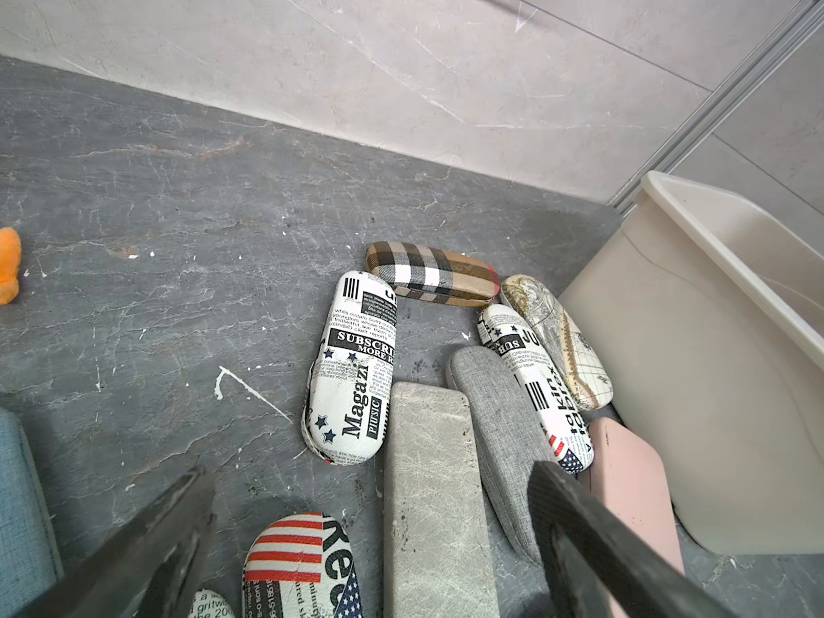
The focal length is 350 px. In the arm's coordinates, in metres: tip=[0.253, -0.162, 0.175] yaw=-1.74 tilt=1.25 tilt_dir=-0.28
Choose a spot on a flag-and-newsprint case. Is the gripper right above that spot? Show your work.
Flag-and-newsprint case: pixel (293, 561)
Where the gripper would land: (296, 565)
Gap right in the picture: about -0.001 m
Gap up in the picture: about 0.002 m
Picture right, in the arm's axes = (cos(yaw), sin(yaw)) = (cos(-1.74), sin(-1.74)) = (-0.168, -0.986)
Picture up, in the arm's axes = (-sin(yaw), cos(yaw)) = (0.986, -0.168)
Move = gap right * picture right + gap up * picture up = -0.001 * (-0.168, -0.986) + 0.002 * (0.986, -0.168) = (0.002, 0.001) m
New position = tip + move = (0.253, -0.162) + (0.002, 0.001) = (0.255, -0.161) m
Distance to move = sqrt(0.002^2 + 0.001^2) = 0.002 m
Lined up (within 0.02 m)? 0.002 < 0.02, so yes
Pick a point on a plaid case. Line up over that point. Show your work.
Plaid case: pixel (432, 273)
Where the gripper would land: (296, 565)
Gap right in the picture: about 0.105 m
Gap up in the picture: about 0.235 m
Picture right, in the arm's axes = (cos(yaw), sin(yaw)) = (cos(-1.74), sin(-1.74)) = (-0.168, -0.986)
Picture up, in the arm's axes = (-sin(yaw), cos(yaw)) = (0.986, -0.168)
Move = gap right * picture right + gap up * picture up = 0.105 * (-0.168, -0.986) + 0.235 * (0.986, -0.168) = (0.214, -0.143) m
New position = tip + move = (0.253, -0.162) + (0.214, -0.143) = (0.467, -0.305) m
Distance to move = sqrt(0.214^2 + (-0.143)^2) = 0.257 m
Lined up already (within 0.02 m)? 0.257 >= 0.02, so no
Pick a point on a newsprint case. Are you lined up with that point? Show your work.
Newsprint case: pixel (354, 369)
Where the gripper would land: (296, 565)
Gap right in the picture: about 0.027 m
Gap up in the picture: about 0.115 m
Picture right, in the arm's axes = (cos(yaw), sin(yaw)) = (cos(-1.74), sin(-1.74)) = (-0.168, -0.986)
Picture up, in the arm's axes = (-sin(yaw), cos(yaw)) = (0.986, -0.168)
Move = gap right * picture right + gap up * picture up = 0.027 * (-0.168, -0.986) + 0.115 * (0.986, -0.168) = (0.109, -0.046) m
New position = tip + move = (0.253, -0.162) + (0.109, -0.046) = (0.362, -0.208) m
Distance to move = sqrt(0.109^2 + (-0.046)^2) = 0.118 m
Lined up (within 0.02 m)? 0.118 >= 0.02, so no
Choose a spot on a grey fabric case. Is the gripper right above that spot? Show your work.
Grey fabric case: pixel (496, 428)
Where the gripper would land: (296, 565)
Gap right in the picture: about 0.145 m
Gap up in the picture: about 0.088 m
Picture right, in the arm's axes = (cos(yaw), sin(yaw)) = (cos(-1.74), sin(-1.74)) = (-0.168, -0.986)
Picture up, in the arm's axes = (-sin(yaw), cos(yaw)) = (0.986, -0.168)
Move = gap right * picture right + gap up * picture up = 0.145 * (-0.168, -0.986) + 0.088 * (0.986, -0.168) = (0.062, -0.158) m
New position = tip + move = (0.253, -0.162) + (0.062, -0.158) = (0.315, -0.320) m
Distance to move = sqrt(0.062^2 + (-0.158)^2) = 0.170 m
Lined up (within 0.02 m)? 0.170 >= 0.02, so no
